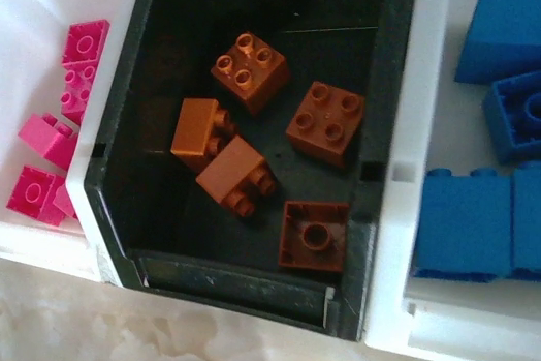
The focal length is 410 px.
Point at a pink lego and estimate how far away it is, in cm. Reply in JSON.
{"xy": [51, 138], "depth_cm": 25.5}
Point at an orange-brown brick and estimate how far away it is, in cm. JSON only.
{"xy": [252, 70], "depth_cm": 22.3}
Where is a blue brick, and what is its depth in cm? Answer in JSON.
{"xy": [503, 48], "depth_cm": 16.9}
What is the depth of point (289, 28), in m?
0.238
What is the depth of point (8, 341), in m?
0.275
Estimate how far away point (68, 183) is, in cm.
18.0
